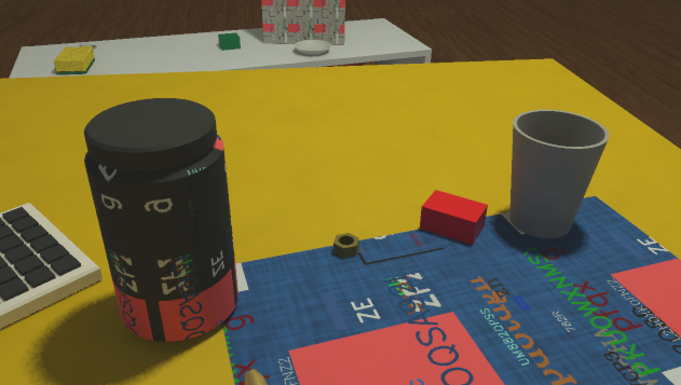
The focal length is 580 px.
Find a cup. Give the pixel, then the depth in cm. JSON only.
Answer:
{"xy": [552, 169], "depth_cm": 45.7}

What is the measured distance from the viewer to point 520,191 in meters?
0.489

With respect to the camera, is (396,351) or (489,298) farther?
(489,298)

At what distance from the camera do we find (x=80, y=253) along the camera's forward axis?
0.453 metres

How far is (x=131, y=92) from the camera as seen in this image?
0.775m

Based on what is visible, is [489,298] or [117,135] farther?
[489,298]

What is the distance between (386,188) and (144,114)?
0.274 metres

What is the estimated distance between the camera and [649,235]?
0.506 meters

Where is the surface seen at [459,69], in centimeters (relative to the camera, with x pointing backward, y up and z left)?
(-86.7, 18.5, -17.8)

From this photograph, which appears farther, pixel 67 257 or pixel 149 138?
pixel 67 257

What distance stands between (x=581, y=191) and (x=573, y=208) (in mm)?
18

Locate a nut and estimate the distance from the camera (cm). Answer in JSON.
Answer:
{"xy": [345, 245], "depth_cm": 47.2}

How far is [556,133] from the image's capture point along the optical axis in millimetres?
510

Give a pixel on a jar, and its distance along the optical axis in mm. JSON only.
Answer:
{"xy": [164, 216], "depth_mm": 337}

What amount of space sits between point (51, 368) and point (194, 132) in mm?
182

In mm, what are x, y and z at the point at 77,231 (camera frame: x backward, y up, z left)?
(-503, -33, 226)

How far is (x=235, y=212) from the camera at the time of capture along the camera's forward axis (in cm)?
52.9

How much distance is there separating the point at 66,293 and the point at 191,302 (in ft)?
0.386

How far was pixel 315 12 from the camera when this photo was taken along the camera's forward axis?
1.353 metres

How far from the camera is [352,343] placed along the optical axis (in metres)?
0.395
